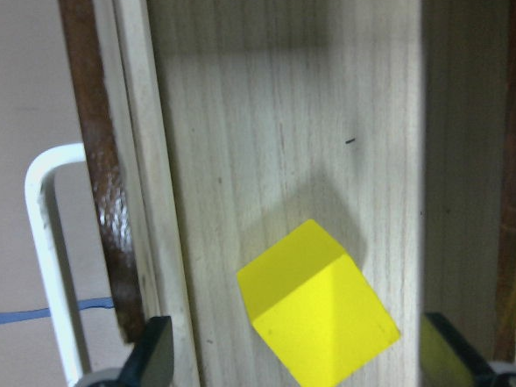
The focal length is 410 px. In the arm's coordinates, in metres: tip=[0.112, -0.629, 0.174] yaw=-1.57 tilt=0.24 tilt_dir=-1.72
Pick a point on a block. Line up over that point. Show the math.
Block: at (312, 304)
Spot straight below the gripper: (287, 316)
Offset right in the picture ≈ 0.010 m
Offset up in the picture ≈ 0.005 m
Picture right, in the arm's axes = (cos(yaw), sin(yaw)) = (cos(-1.57), sin(-1.57)) = (0.001, -1.000)
Picture up, in the arm's axes = (-sin(yaw), cos(yaw)) = (1.000, 0.001)
Move = offset right * picture right + offset up * picture up = 0.010 * (0.001, -1.000) + 0.005 * (1.000, 0.001) = (0.005, -0.010) m
Target = tip + move = (0.112, -0.629) + (0.005, -0.010) = (0.117, -0.639) m
Distance to move = sqrt(0.005^2 + (-0.010)^2) = 0.011 m
Lined up before the move (within 0.02 m)? 0.011 < 0.02, so yes
